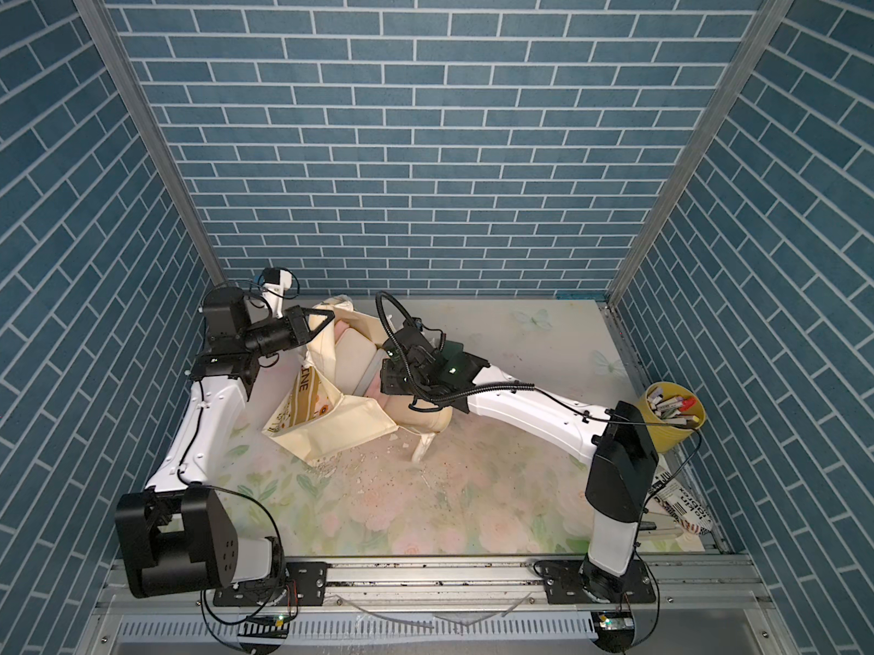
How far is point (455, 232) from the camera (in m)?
1.09
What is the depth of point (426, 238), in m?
1.11
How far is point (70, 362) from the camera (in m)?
0.67
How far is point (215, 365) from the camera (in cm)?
58.2
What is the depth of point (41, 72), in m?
0.62
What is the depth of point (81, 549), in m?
0.69
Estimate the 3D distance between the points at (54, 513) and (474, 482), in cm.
75.3
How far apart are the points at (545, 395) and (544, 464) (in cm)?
45.0
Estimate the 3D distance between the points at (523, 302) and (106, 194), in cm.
104.8
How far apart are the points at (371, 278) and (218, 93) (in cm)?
58.4
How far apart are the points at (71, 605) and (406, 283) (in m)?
1.00
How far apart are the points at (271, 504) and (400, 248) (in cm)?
71.6
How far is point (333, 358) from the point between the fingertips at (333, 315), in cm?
8.2
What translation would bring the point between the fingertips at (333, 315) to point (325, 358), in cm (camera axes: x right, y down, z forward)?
-1.3, 8.1, -1.2
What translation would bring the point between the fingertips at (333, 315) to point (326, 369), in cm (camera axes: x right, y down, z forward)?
-0.9, 10.2, -1.8
